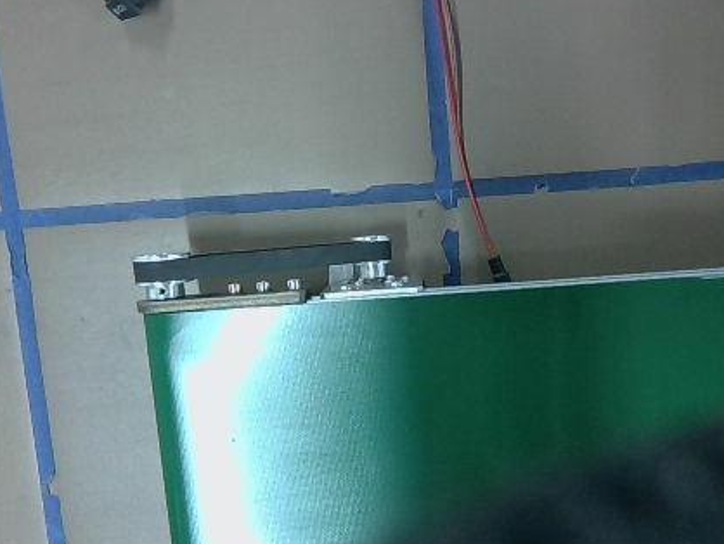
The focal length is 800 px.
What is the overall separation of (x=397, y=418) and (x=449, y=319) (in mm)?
55

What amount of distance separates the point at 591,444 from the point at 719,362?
2.86 inches

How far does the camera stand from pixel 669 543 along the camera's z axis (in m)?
0.16

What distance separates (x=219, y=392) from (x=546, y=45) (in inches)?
9.80

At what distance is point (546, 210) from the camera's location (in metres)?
0.44

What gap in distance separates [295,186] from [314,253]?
6.2 cm

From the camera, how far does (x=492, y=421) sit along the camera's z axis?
383 millimetres

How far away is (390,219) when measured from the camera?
0.45 m

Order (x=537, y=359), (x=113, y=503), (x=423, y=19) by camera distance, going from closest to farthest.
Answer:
(x=537, y=359) < (x=423, y=19) < (x=113, y=503)

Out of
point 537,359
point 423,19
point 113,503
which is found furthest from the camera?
point 113,503

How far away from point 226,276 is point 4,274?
0.15 metres

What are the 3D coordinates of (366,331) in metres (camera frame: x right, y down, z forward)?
(0.002, 0.028, 0.381)

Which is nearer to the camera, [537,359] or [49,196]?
[537,359]

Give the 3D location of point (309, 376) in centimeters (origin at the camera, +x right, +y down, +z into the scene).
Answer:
(-2.5, 5.0, 38.5)

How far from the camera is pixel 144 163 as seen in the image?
45.0 centimetres

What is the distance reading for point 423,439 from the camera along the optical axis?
1.266 feet

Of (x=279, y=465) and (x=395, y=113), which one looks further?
(x=395, y=113)

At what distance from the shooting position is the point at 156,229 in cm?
45.3

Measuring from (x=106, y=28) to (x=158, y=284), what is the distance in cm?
15.2

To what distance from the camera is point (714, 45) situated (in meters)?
0.43

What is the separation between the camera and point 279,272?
0.40 m

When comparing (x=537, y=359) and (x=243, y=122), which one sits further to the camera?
(x=243, y=122)

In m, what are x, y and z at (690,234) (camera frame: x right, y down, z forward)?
(0.182, -0.021, 0.438)
